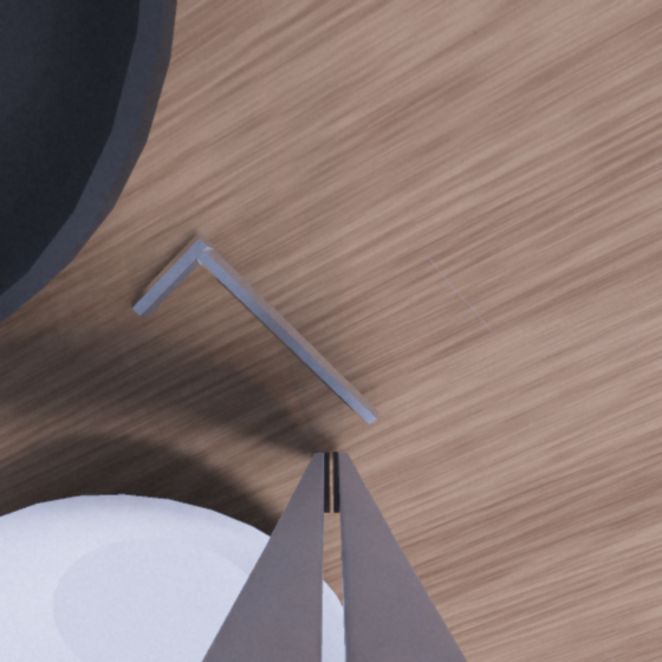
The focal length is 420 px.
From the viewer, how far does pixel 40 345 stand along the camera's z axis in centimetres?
12.6

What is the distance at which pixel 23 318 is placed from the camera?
0.12m

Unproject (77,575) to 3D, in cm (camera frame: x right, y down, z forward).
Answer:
(-9.2, 8.9, 15.1)

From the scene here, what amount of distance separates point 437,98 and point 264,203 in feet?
0.17

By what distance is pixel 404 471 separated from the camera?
0.14m

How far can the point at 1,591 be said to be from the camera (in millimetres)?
143

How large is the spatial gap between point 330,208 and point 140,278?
5.8 cm

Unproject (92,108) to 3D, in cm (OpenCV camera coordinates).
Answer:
(-5.5, -5.1, 9.6)

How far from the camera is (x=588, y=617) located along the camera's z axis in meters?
0.17

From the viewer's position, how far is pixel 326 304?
4.85 inches

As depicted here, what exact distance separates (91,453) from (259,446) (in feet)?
0.18

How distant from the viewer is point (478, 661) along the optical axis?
17.5 centimetres

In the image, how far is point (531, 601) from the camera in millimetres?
164

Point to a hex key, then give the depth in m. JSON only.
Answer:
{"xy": [258, 307], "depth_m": 0.118}

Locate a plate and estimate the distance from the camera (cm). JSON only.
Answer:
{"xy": [127, 581], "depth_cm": 15.3}
